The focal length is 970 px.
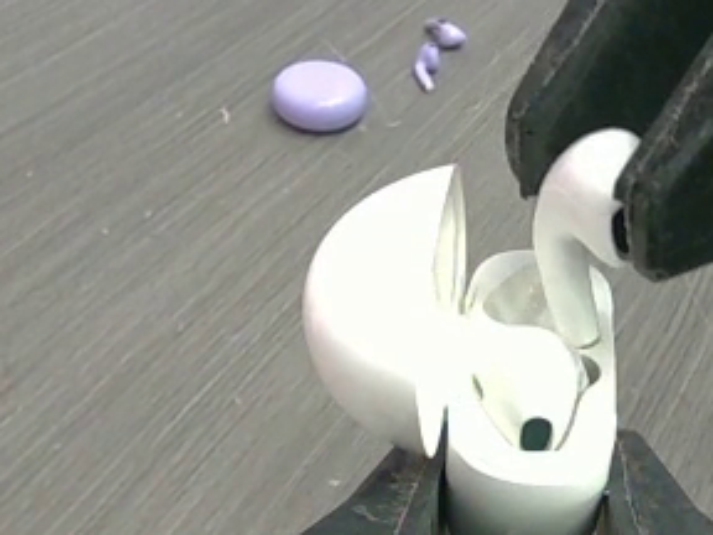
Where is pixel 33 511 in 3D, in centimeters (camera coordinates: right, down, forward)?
(-11.0, 8.5, 35.4)

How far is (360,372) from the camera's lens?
0.360ft

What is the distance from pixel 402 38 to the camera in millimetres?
609

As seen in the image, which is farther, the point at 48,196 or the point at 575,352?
the point at 48,196

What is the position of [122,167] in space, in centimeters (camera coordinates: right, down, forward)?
(-11.1, -4.8, 50.3)

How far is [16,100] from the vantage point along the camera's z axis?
54.0 centimetres

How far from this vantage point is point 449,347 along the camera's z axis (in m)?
0.114

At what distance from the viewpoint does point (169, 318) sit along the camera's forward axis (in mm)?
425

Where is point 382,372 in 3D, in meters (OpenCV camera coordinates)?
(0.003, 0.012, 0.108)

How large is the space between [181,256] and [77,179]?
7.5cm

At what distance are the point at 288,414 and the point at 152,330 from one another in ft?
0.237

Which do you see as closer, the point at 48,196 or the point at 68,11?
the point at 48,196

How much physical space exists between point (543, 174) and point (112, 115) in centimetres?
45.0

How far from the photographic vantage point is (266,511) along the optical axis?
1.159 feet

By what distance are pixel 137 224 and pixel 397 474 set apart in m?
0.368

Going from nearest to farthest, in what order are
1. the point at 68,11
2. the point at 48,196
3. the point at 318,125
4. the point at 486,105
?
the point at 48,196
the point at 318,125
the point at 486,105
the point at 68,11

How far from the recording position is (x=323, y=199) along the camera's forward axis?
1.603 feet

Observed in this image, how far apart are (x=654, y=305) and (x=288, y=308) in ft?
0.548

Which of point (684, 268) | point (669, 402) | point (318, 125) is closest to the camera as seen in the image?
point (684, 268)

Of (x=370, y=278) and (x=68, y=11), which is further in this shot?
(x=68, y=11)

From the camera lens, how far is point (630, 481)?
0.365 ft

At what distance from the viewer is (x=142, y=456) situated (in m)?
0.371

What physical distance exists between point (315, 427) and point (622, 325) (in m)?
0.147
